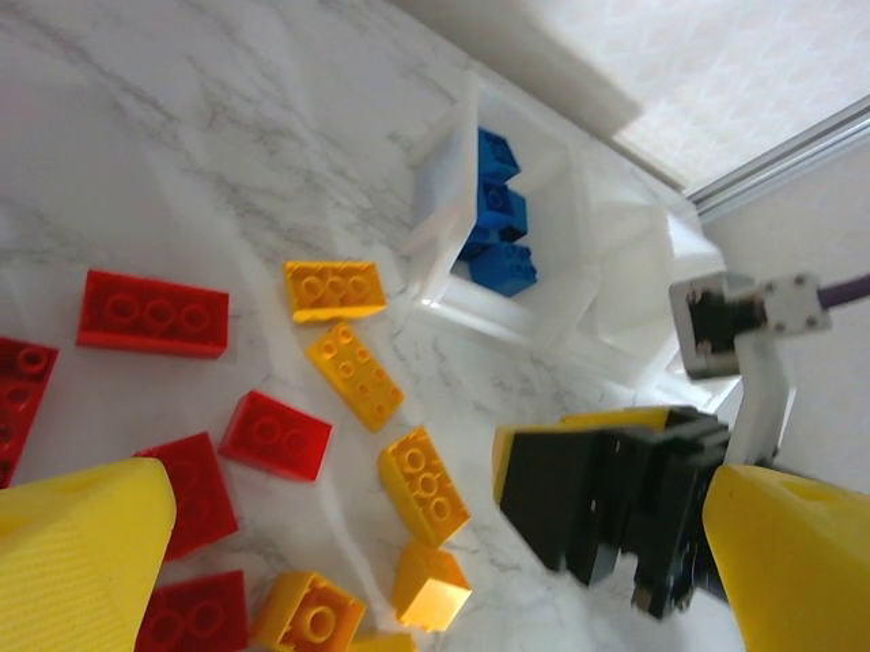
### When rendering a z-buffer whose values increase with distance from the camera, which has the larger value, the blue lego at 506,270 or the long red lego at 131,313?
the blue lego

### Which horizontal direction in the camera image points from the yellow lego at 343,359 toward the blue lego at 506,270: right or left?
right

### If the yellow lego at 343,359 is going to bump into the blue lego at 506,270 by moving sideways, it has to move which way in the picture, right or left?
right

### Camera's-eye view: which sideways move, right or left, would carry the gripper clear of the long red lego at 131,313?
right

